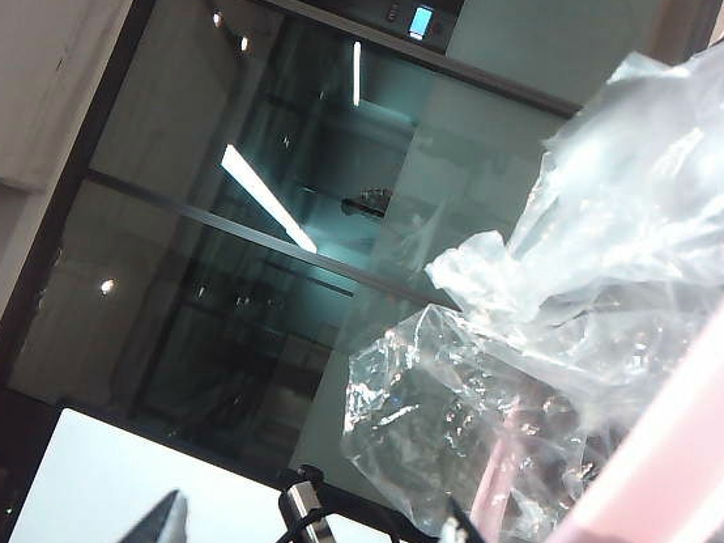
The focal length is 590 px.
The distance from the camera to the spot at pixel [88, 510] comes out to 3.4 feet.
In camera coordinates, the spot at pixel [439, 139] has a depth of 9.7 feet.
In the real scene, the spot at pixel [520, 98] and the spot at pixel [340, 233] are separated by 3.6 feet, point to point.
From the camera's viewpoint, the farther of the spot at pixel [98, 25] and the spot at pixel [340, 233] is the spot at pixel [340, 233].
From the viewpoint of this photo, the spot at pixel [520, 98] is 9.5 feet away.
In camera coordinates, the spot at pixel [326, 288] has a depth of 10.3 feet.
